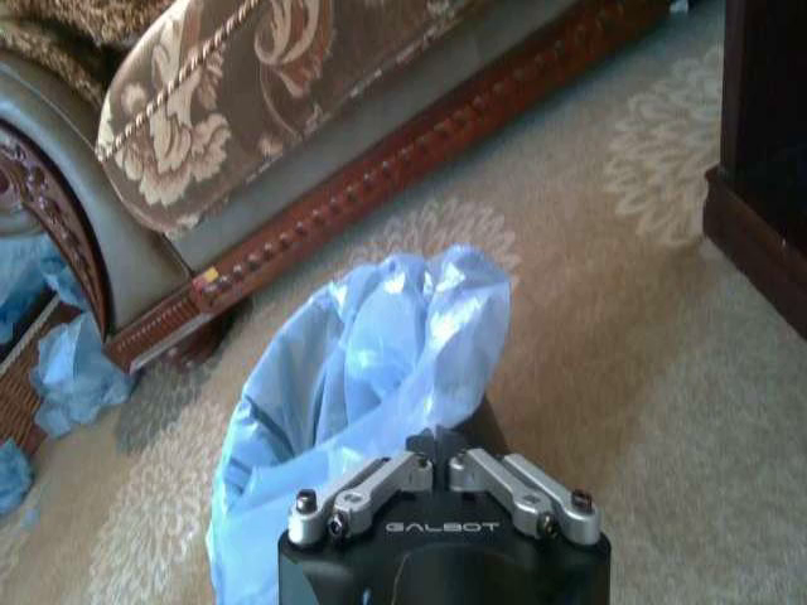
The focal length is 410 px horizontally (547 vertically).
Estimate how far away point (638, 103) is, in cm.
75.6
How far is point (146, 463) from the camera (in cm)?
88.2
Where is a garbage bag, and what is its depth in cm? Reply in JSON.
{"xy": [73, 377], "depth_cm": 99.5}
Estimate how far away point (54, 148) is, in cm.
71.5
